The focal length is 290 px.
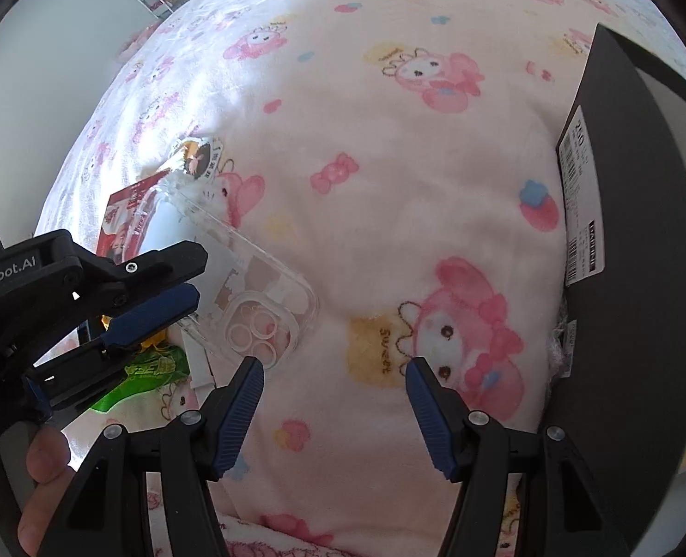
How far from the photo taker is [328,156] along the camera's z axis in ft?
0.570

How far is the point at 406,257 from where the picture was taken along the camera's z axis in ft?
0.494

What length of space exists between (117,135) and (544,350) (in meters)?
0.550

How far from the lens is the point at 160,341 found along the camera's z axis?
0.674ft

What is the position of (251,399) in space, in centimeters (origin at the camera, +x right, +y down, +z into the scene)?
(-3.5, 4.7, 9.9)

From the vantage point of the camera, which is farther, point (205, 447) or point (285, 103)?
point (285, 103)

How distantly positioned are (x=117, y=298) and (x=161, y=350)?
0.150m

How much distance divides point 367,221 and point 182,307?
113mm

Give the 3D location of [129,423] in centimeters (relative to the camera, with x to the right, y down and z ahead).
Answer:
(-19.5, 13.2, 18.0)

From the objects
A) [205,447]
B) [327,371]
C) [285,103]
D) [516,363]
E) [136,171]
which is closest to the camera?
[205,447]

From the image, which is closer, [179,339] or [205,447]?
[205,447]

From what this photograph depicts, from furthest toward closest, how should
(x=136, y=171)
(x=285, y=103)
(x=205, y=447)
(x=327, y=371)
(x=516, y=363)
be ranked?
(x=136, y=171) → (x=285, y=103) → (x=327, y=371) → (x=516, y=363) → (x=205, y=447)

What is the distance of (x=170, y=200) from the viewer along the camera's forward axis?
0.555ft

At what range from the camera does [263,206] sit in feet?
0.602

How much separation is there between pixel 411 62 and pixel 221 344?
254mm

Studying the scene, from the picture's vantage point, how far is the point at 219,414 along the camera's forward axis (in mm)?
77

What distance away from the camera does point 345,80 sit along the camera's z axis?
183 mm

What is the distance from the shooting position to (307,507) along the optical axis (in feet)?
0.447

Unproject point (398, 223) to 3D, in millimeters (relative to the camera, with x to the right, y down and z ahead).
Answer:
(31, -31, 155)

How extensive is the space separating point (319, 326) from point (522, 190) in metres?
0.145

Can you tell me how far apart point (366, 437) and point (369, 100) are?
21.6 centimetres

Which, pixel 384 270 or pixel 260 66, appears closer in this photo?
pixel 384 270

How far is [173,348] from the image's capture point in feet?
0.676
